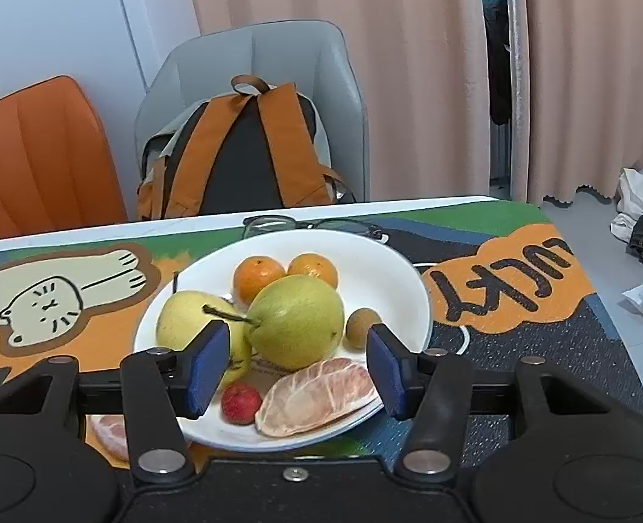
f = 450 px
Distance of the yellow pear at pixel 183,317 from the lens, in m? Roughly 0.273 m.
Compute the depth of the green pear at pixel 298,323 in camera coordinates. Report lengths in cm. Roughly 25.6 cm.
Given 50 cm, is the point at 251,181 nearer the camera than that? No.
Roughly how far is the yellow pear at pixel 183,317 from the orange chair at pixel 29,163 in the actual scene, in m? Roughly 0.996 m.
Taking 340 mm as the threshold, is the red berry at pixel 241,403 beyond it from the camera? No.
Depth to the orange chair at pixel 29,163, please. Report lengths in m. Roughly 0.962 m.
